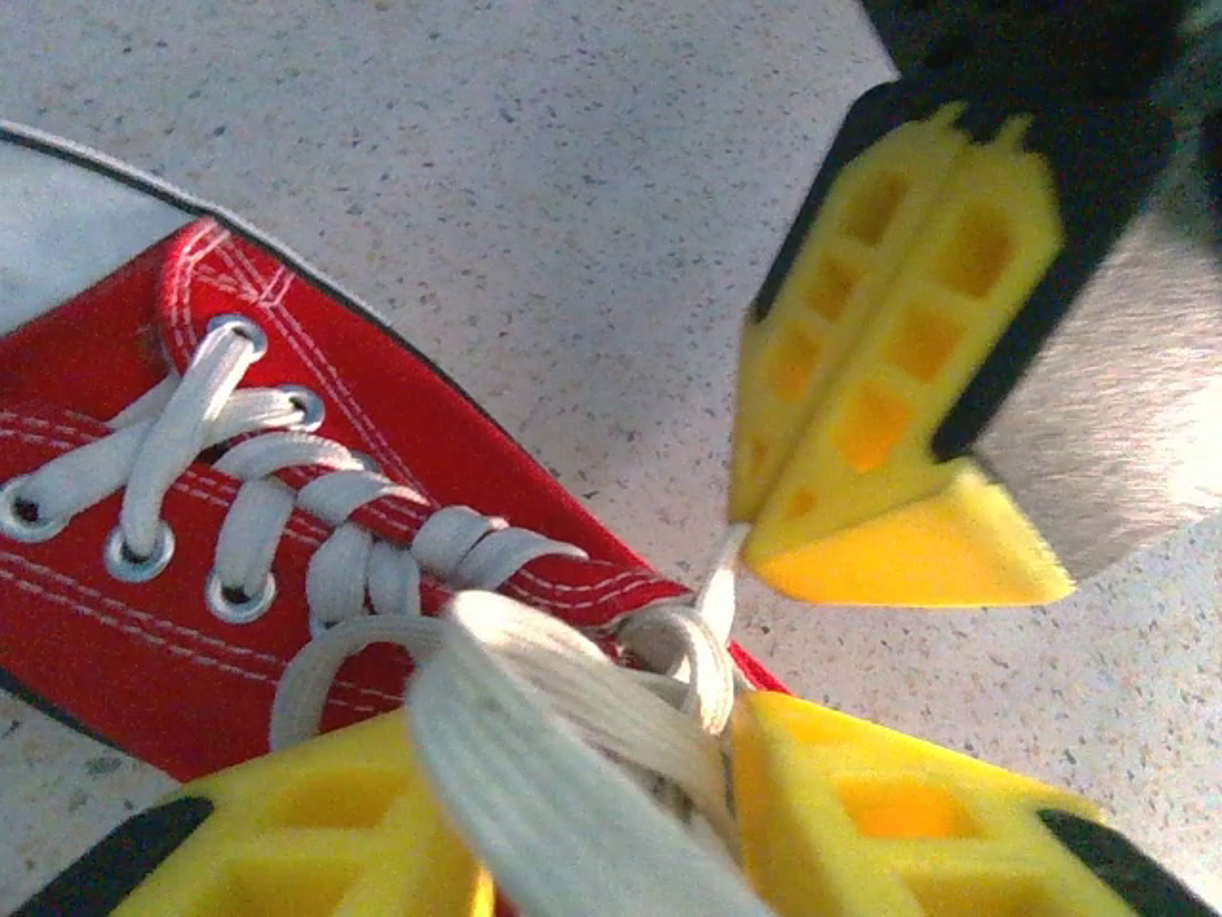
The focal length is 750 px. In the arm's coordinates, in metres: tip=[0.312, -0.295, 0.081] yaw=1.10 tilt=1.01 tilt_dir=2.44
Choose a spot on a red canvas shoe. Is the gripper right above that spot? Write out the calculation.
Red canvas shoe: at (239, 469)
Where the gripper would land: (621, 730)
Offset right in the picture ≈ -0.054 m
Offset up in the picture ≈ 0.038 m
Picture right, in the arm's axes = (cos(yaw), sin(yaw)) = (cos(1.10), sin(1.10)) = (0.454, 0.891)
Picture up, in the arm's axes = (-sin(yaw), cos(yaw)) = (-0.891, 0.454)
Move = offset right · picture right + offset up · picture up = -0.054 · (0.454, 0.891) + 0.038 · (-0.891, 0.454) = (-0.058, -0.031) m
Target = tip + move = (0.312, -0.295) + (-0.058, -0.031) = (0.254, -0.326) m
Length of the move = √((-0.058)² + (-0.031)²) = 0.066 m
Lined up (within 0.02 m)? 0.066 ≥ 0.02, so no
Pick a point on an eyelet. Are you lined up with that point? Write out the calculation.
Eyelet: at (128, 568)
Where the gripper would land: (621, 730)
Offset right in the picture ≈ -0.066 m
Offset up in the picture ≈ 0.021 m
Picture right, in the arm's axes = (cos(yaw), sin(yaw)) = (cos(1.10), sin(1.10)) = (0.454, 0.891)
Picture up, in the arm's axes = (-sin(yaw), cos(yaw)) = (-0.891, 0.454)
Move = offset right · picture right + offset up · picture up = -0.066 · (0.454, 0.891) + 0.021 · (-0.891, 0.454) = (-0.049, -0.049) m
Target = tip + move = (0.312, -0.295) + (-0.049, -0.049) = (0.263, -0.344) m
Length of the move = √((-0.049)² + (-0.049)²) = 0.069 m
Lined up (within 0.02 m)? 0.069 ≥ 0.02, so no
